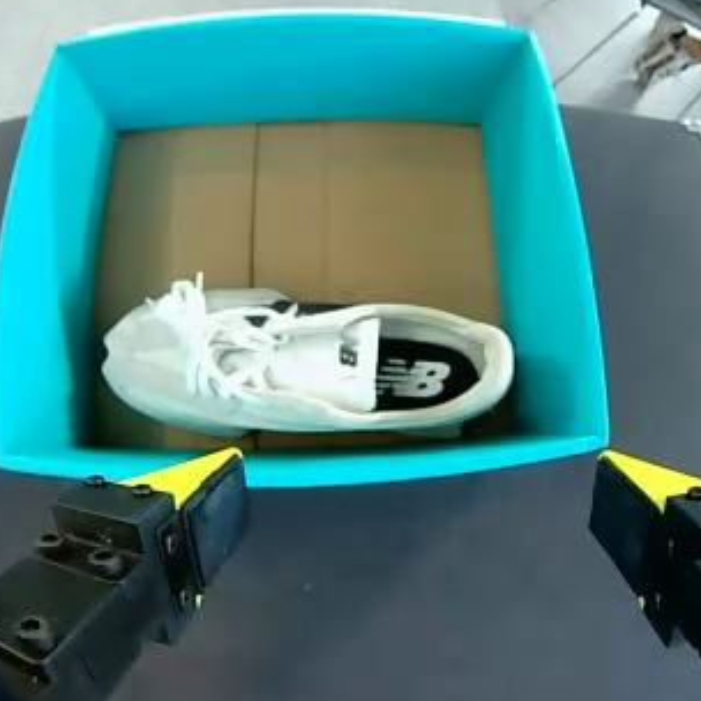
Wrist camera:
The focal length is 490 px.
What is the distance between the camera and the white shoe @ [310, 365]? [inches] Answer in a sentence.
The estimated depth of the white shoe @ [310, 365] from the camera is 10.9 inches.
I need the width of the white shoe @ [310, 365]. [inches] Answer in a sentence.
A grasp on the white shoe @ [310, 365] requires a jaw opening of about 2.8 inches.
